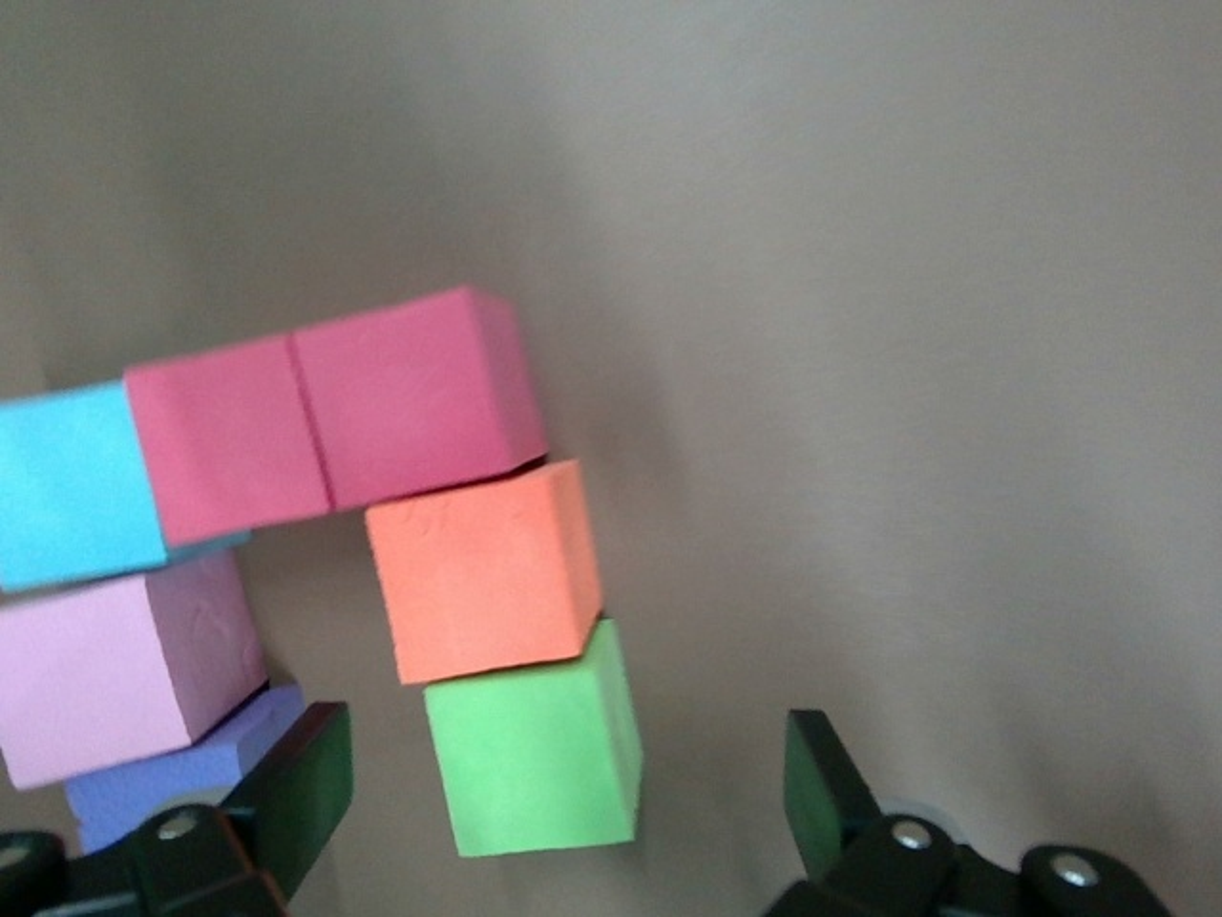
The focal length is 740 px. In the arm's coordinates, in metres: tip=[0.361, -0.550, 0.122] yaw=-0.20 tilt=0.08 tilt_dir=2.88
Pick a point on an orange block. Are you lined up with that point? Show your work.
Orange block: at (485, 564)
Where the gripper would land: (618, 597)
Error right in the image ≈ -0.037 m
Error up in the image ≈ 0.026 m
Image right, in the arm's axes = (cos(yaw), sin(yaw)) = (cos(-0.20), sin(-0.20)) = (0.980, -0.199)
Image up, in the arm's axes = (-sin(yaw), cos(yaw)) = (0.199, 0.980)
Move = error right * image right + error up * image up = -0.037 * (0.980, -0.199) + 0.026 * (0.199, 0.980) = (-0.031, 0.033) m
Goal = tip + move = (0.361, -0.550) + (-0.031, 0.033) = (0.330, -0.517) m
Length of the move = sqrt((-0.031)^2 + 0.033^2) = 0.045 m
Lined up (within 0.02 m)? 0.045 >= 0.02, so no
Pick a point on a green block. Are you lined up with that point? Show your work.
Green block: at (537, 744)
Where the gripper would land: (618, 597)
Error right in the image ≈ -0.022 m
Error up in the image ≈ -0.032 m
Image right, in the arm's axes = (cos(yaw), sin(yaw)) = (cos(-0.20), sin(-0.20)) = (0.980, -0.199)
Image up, in the arm's axes = (-sin(yaw), cos(yaw)) = (0.199, 0.980)
Move = error right * image right + error up * image up = -0.022 * (0.980, -0.199) + (-0.032) * (0.199, 0.980) = (-0.028, -0.027) m
Goal = tip + move = (0.361, -0.550) + (-0.028, -0.027) = (0.333, -0.577) m
Length of the move = sqrt((-0.028)^2 + (-0.027)^2) = 0.039 m
Lined up (within 0.02 m)? 0.039 >= 0.02, so no
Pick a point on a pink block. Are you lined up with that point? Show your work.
Pink block: at (121, 669)
Where the gripper would land: (618, 597)
Error right in the image ≈ -0.161 m
Error up in the image ≈ -0.009 m
Image right, in the arm's axes = (cos(yaw), sin(yaw)) = (cos(-0.20), sin(-0.20)) = (0.980, -0.199)
Image up, in the arm's axes = (-sin(yaw), cos(yaw)) = (0.199, 0.980)
Move = error right * image right + error up * image up = -0.161 * (0.980, -0.199) + (-0.009) * (0.199, 0.980) = (-0.160, 0.023) m
Goal = tip + move = (0.361, -0.550) + (-0.160, 0.023) = (0.201, -0.527) m
Length of the move = sqrt((-0.160)^2 + 0.023^2) = 0.162 m
Lined up (within 0.02 m)? 0.162 >= 0.02, so no
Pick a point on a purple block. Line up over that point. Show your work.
Purple block: at (111, 801)
Where the gripper would land: (618, 597)
Error right in the image ≈ -0.168 m
Error up in the image ≈ -0.054 m
Image right, in the arm's axes = (cos(yaw), sin(yaw)) = (cos(-0.20), sin(-0.20)) = (0.980, -0.199)
Image up, in the arm's axes = (-sin(yaw), cos(yaw)) = (0.199, 0.980)
Move = error right * image right + error up * image up = -0.168 * (0.980, -0.199) + (-0.054) * (0.199, 0.980) = (-0.175, -0.019) m
Goal = tip + move = (0.361, -0.550) + (-0.175, -0.019) = (0.186, -0.569) m
Length of the move = sqrt((-0.175)^2 + (-0.019)^2) = 0.176 m
Already lined up (within 0.02 m)? 0.176 >= 0.02, so no
